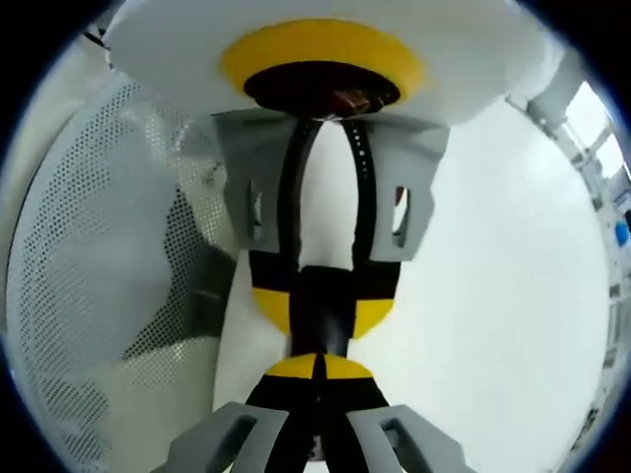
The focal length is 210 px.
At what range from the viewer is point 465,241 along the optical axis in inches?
6.99

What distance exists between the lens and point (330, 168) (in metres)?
0.199

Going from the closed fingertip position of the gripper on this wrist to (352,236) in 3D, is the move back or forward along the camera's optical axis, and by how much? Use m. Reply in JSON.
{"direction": "forward", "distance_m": 0.050}

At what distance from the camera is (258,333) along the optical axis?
15.0 centimetres

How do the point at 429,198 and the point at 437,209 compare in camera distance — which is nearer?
the point at 429,198

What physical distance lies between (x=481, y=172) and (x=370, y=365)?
0.904 ft

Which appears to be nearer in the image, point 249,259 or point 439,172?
point 249,259

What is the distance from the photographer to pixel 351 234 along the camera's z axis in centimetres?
17.9

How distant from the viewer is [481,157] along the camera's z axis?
0.702 ft

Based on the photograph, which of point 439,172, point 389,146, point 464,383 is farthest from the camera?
point 439,172

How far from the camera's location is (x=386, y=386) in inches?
5.60

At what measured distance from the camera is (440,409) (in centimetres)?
13.1

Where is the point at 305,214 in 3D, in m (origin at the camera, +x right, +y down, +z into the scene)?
(-0.010, -0.031, 0.183)

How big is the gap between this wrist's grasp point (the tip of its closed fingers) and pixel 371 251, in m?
0.065

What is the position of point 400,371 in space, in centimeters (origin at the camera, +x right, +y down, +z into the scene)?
(7.2, 10.4, 14.6)

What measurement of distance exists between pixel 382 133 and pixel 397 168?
0.050 ft

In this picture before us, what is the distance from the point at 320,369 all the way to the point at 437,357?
0.121 meters

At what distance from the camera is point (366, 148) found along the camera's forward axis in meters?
0.074

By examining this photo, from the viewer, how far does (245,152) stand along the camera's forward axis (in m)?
0.076

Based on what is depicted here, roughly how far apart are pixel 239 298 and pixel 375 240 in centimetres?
11.8

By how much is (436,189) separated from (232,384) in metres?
0.274

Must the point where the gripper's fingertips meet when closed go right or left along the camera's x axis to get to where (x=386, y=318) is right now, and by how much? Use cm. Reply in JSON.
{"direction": "right", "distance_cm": 4.7}

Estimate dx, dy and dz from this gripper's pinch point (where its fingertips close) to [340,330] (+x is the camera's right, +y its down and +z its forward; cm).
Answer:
(0.6, 0.1, 1.0)

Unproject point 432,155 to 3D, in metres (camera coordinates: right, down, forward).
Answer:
(0.046, -0.038, 0.068)

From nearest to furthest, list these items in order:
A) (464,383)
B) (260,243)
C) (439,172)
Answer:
(260,243) → (464,383) → (439,172)

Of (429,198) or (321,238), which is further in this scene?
(321,238)

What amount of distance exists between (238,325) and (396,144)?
160 mm
